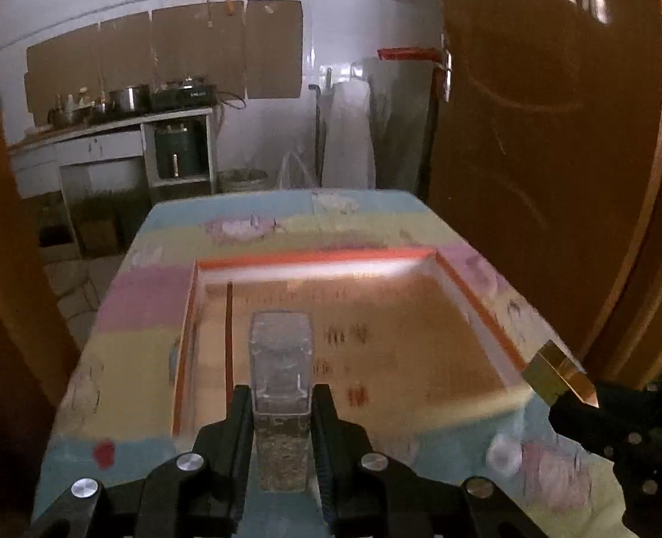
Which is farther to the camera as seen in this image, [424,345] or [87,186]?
[87,186]

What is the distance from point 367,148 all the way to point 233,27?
1154 mm

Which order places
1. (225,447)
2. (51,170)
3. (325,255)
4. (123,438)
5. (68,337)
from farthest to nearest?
(51,170) → (325,255) → (68,337) → (123,438) → (225,447)

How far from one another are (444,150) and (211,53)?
149.0 centimetres

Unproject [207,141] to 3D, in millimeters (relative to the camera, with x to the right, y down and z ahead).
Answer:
(-579, -634, 1540)

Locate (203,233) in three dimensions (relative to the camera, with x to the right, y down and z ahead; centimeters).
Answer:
(-19.5, -5.7, 51.1)

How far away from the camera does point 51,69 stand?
1.383 meters

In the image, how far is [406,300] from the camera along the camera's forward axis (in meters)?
0.388

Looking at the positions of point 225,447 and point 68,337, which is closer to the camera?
point 225,447

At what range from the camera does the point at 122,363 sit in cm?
27.2

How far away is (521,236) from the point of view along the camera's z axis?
0.760m

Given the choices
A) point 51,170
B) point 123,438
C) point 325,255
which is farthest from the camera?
point 51,170

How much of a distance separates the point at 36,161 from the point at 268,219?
5.368ft

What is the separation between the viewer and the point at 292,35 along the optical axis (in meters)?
1.757

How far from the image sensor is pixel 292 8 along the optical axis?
166.7 cm

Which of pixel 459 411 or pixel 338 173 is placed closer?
pixel 459 411

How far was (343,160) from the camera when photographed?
151.2 cm

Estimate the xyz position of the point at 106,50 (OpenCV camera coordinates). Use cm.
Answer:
(-126.8, -138.8, 147.0)

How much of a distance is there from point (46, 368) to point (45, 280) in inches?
3.16

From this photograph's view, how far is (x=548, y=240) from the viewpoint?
0.664 meters

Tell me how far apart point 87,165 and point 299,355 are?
2081 mm

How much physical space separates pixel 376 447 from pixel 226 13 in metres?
2.223

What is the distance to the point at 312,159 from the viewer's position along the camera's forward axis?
83.48 inches
